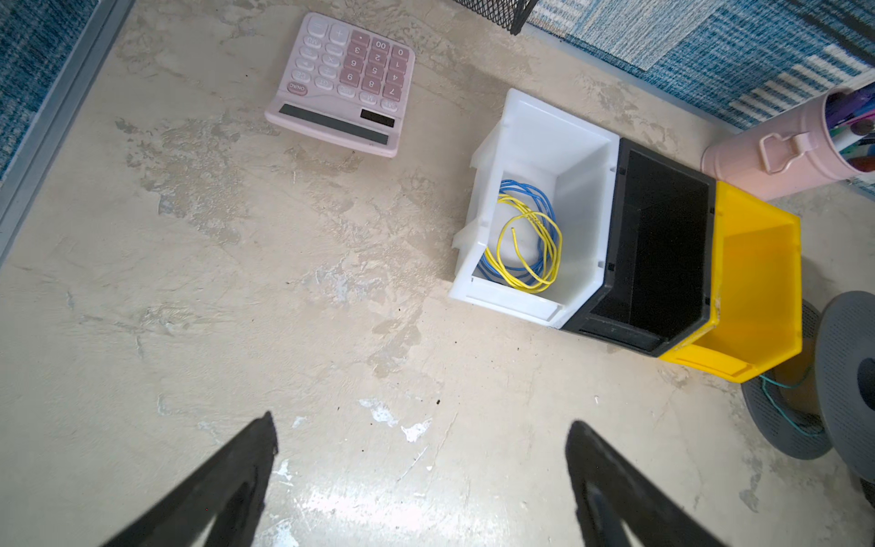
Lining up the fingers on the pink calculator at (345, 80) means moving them 2.7 inches left and 4.1 inches up.
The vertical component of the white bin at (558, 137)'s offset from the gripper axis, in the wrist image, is 2.3 inches up.
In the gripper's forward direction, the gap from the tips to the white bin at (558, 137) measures 10.3 inches.
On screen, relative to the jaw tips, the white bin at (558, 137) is higher.
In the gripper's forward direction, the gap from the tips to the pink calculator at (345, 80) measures 11.3 inches.
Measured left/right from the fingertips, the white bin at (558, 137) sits 5.6 inches right.
